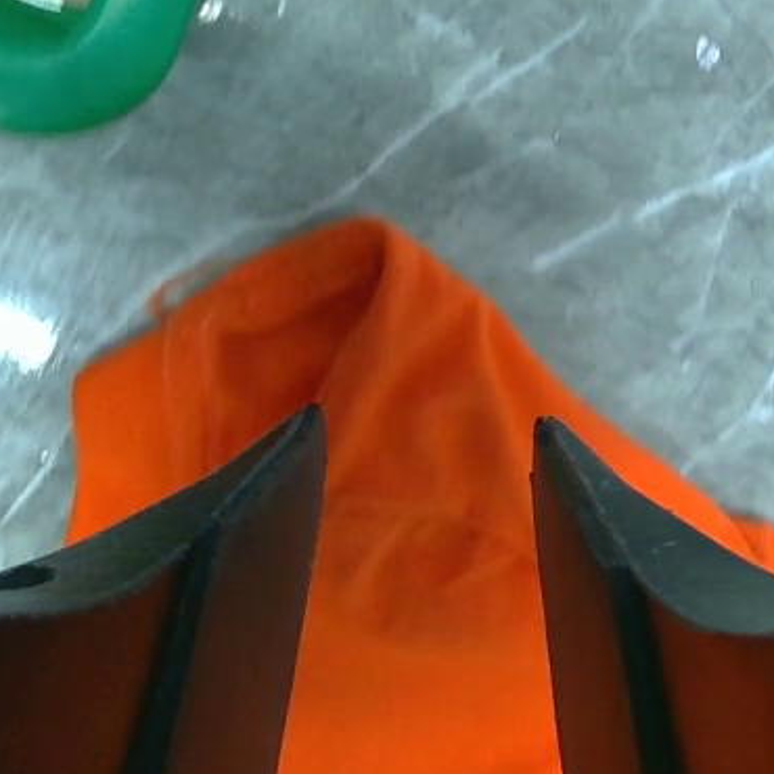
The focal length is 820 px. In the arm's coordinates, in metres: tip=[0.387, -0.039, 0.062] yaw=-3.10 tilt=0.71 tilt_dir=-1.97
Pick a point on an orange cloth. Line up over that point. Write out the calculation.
Orange cloth: at (423, 718)
Where the gripper would land: (384, 384)
Gap right in the picture ≈ 0.012 m
Gap up in the picture ≈ -0.098 m
Picture right, in the arm's axes = (cos(yaw), sin(yaw)) = (cos(-3.10), sin(-3.10)) = (-0.999, -0.042)
Picture up, in the arm's axes = (-sin(yaw), cos(yaw)) = (0.042, -0.999)
Move = gap right × picture right + gap up × picture up = 0.012 × (-0.999, -0.042) + (-0.098) × (0.042, -0.999) = (-0.016, 0.097) m
Target = tip + move = (0.387, -0.039) + (-0.016, 0.097) = (0.371, 0.058) m
Length of the move = √((-0.016)² + 0.097²) = 0.098 m
Already lined up (within 0.02 m)? 0.098 ≥ 0.02, so no
